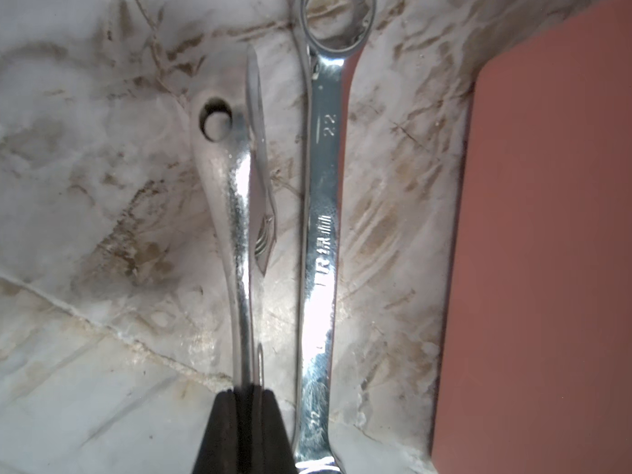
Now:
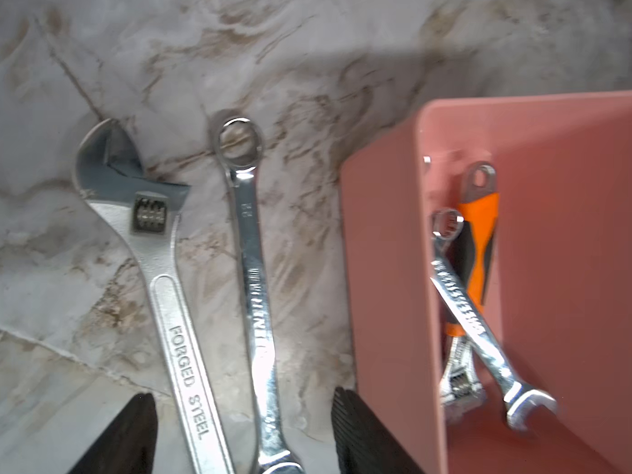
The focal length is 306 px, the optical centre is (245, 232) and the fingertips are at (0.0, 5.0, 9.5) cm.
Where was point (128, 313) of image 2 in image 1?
[147, 259]
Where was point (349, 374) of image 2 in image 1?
[430, 368]
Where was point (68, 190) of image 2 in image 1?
[63, 65]
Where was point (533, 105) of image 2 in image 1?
out of view
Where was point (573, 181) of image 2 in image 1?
out of view
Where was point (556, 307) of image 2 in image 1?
out of view
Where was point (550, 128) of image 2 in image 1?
out of view
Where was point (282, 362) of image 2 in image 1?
[347, 344]
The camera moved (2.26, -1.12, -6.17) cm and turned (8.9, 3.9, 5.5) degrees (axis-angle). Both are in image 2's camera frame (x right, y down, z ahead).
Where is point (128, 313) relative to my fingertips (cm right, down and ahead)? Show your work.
Match in image 1: (147, 259)
Lens distortion: small
Corrected for the turn = (147, 259) rotated by (-8.9, -3.9, -5.5) degrees = (126, 320)
Parallax in y = 320 - 313 = 7 px, too small to triangulate
Depth by eye: about 19.0 cm
Right of the camera: about -7.3 cm
Down from the camera: about 4.7 cm
From the fingertips = (right, down, depth) - fingertips = (-7.3, 4.7, 19.0) - (0.0, 5.0, 9.5) = (-7.3, -0.3, 9.5) cm
Would closing now pinch that exact spot? no
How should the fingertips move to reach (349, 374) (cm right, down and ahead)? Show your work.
Match in image 1: (430, 368)
Lens distortion: small
Corrected for the turn = (430, 368) rotated by (-8.9, -3.9, -5.5) degrees = (431, 403)
Parallax in x = 431 - 349 = 82 px
Pixels from centre = 431 - 245 = 186 px
Depth = (focal length * move right - pixels from centre * move ahead) / parallax = (306 * 2.26 - 186 * (-6.17)) / 82 = (691.56 - (-1147.62)) / 82 = 1839.18 / 82 = 22.4 cm
Right of the camera: about 7.6 cm
Down from the camera: about 9.8 cm
From the fingertips = (right, down, depth) - fingertips = (7.6, 9.8, 22.4) - (0.0, 5.0, 9.5) = (7.6, 4.8, 12.9) cm
Would closing now pinch that exact spot? no
